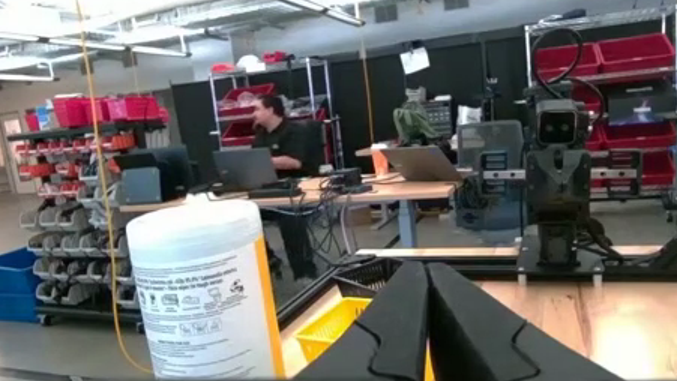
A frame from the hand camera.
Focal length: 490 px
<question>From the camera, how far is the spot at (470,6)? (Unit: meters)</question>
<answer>4.585 meters.</answer>
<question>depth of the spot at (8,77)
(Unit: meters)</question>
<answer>5.100 meters.</answer>
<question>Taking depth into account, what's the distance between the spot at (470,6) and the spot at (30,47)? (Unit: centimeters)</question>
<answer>435.9 centimeters.</answer>
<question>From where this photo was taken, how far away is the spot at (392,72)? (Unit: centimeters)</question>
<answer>450.4 centimeters.</answer>
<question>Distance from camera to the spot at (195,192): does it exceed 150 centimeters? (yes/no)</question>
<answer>Yes.</answer>
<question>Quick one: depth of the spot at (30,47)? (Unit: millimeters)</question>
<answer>5132 millimeters.</answer>
